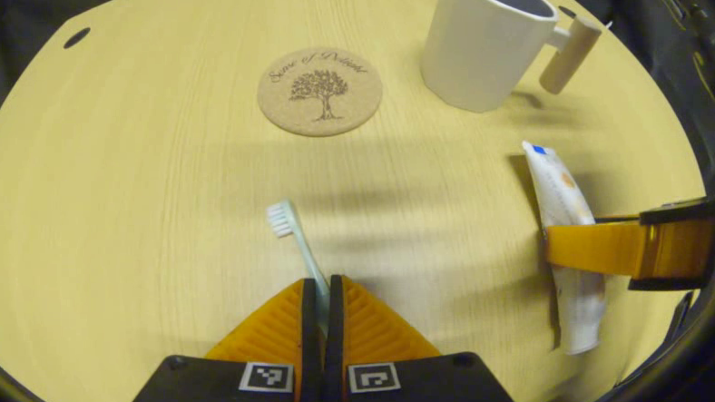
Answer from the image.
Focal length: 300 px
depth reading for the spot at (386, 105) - 214 millimetres.
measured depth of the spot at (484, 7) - 125 millimetres.
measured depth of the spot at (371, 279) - 169 millimetres.
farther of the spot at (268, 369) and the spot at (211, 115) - The spot at (211, 115).
